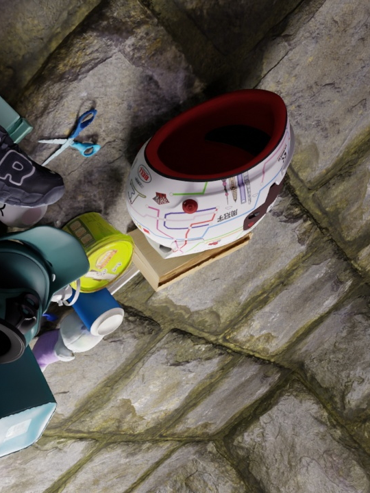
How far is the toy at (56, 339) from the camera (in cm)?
137.2
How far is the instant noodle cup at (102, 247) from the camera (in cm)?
120.8
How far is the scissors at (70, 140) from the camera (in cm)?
102.9
